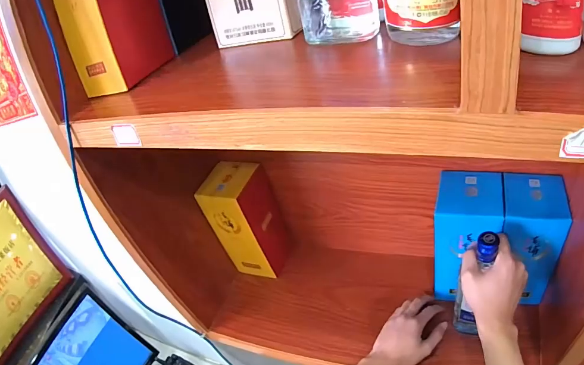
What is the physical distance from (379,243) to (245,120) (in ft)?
1.760

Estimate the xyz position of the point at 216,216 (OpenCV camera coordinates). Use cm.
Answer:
(-14.4, 6.3, 68.1)

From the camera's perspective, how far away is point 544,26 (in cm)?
21.3

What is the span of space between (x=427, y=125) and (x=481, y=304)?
31.0cm

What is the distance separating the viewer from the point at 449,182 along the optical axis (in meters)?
0.507

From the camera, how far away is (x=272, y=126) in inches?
10.28

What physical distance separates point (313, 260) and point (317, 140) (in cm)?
56.5

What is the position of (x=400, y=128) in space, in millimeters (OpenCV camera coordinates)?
(67, -34, 221)

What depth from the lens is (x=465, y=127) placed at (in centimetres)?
20.1

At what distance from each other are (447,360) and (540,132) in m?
0.488

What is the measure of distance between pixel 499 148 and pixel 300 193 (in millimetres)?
533

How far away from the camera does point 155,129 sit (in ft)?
1.032

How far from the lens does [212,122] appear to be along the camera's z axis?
0.285 m

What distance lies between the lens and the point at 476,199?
18.55 inches

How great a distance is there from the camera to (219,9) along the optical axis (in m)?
0.384

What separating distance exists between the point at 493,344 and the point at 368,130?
331mm

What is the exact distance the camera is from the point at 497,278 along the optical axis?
1.302 feet

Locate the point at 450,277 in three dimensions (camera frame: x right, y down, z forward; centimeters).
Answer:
(25.3, 15.8, 54.9)
